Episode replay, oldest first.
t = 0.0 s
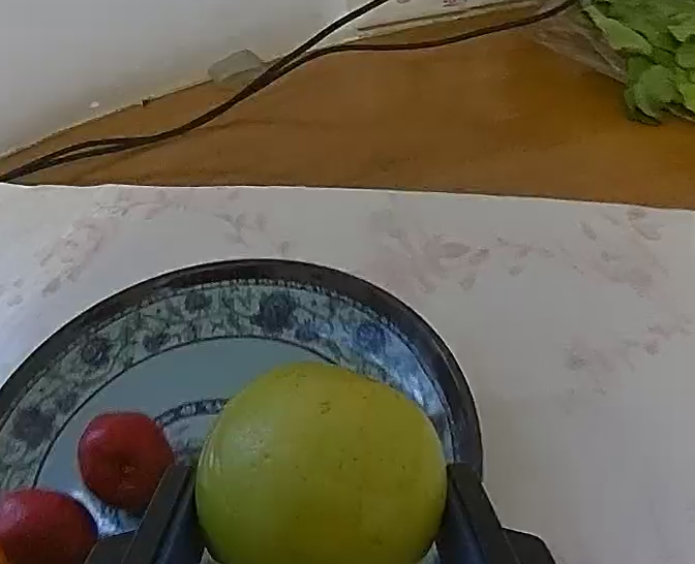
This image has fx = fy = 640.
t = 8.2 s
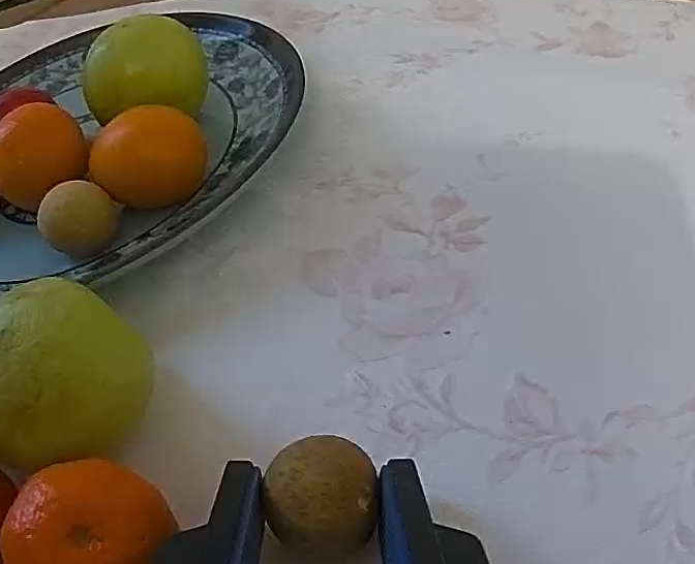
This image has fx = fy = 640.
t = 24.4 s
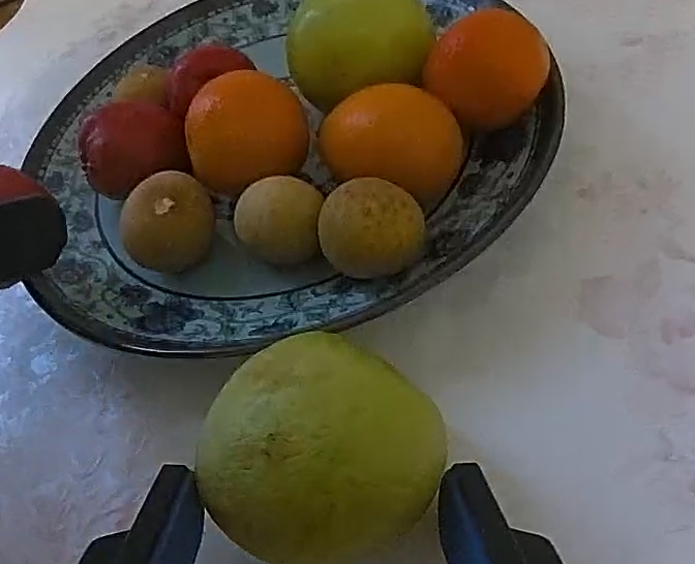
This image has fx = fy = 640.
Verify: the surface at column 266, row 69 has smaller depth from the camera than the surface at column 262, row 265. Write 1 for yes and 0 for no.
0
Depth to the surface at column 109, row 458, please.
Approximately 14.9 cm.
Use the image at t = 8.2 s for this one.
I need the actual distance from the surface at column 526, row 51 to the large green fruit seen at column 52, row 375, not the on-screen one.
Approximately 21.5 cm.
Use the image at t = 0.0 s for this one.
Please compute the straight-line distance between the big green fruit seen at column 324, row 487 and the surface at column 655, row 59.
Approximately 33.6 cm.
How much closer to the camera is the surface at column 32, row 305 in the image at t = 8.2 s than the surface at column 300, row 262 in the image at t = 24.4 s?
4.3 cm.
